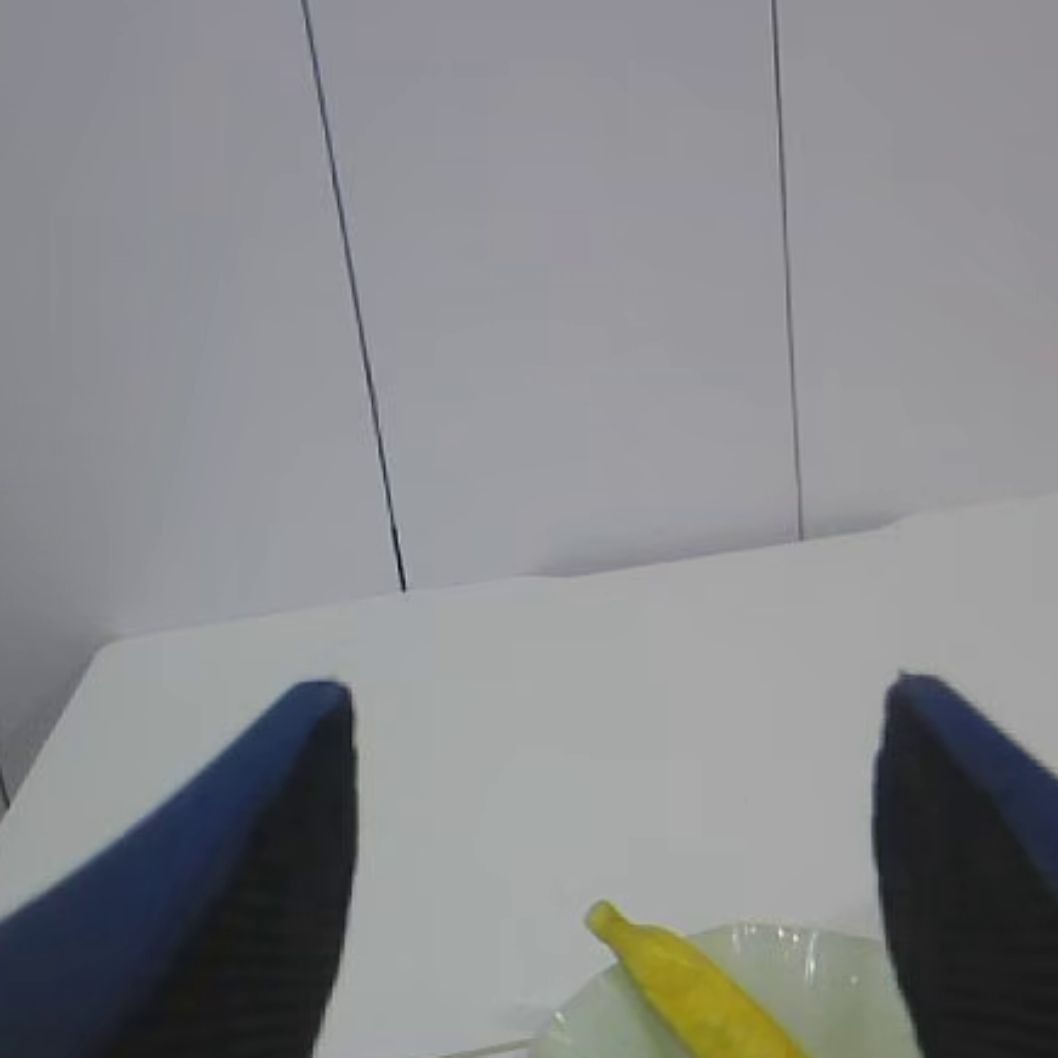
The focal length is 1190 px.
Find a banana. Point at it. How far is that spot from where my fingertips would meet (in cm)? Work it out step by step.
Where the fingertips would meet: pixel (614, 762), depth: about 12.0 cm
Banana: pixel (700, 993), depth: about 53.6 cm
Ahead = object depth - fingertip depth = 53.6 - 12.0 = 41.6 cm
Right of the fingertips: about 4.6 cm
Down from the fingertips: about 21.2 cm
Total distance = sqrt(ahead^2 + right^2 + down^2) = sqrt(41.6^2 + 4.6^2 + 21.2^2) = 46.9 cm
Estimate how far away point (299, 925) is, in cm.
10.1
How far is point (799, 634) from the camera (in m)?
0.971
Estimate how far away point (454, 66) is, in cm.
100.1
